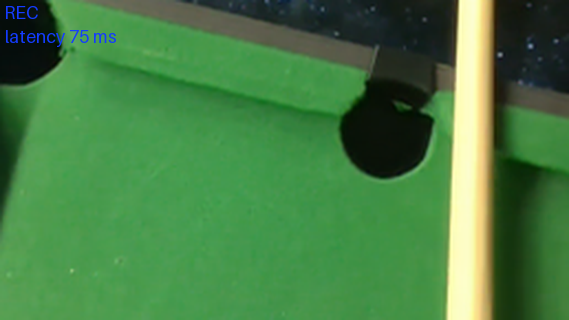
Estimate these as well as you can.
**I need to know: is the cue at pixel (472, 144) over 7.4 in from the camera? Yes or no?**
yes

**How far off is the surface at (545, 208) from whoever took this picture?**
It's about 14.8 in away.

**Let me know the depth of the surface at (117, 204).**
14.6 in from the camera.

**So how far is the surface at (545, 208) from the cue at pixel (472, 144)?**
roughly 1.9 in

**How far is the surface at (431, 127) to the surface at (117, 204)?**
approx 4.8 in

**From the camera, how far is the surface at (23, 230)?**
Its depth is about 14.5 in.

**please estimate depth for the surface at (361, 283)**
Estimated at 14.6 in.

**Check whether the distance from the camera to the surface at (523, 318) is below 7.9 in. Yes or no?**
no

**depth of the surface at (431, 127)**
I'd estimate 15.1 in.

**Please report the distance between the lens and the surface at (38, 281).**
14.5 in from the camera.

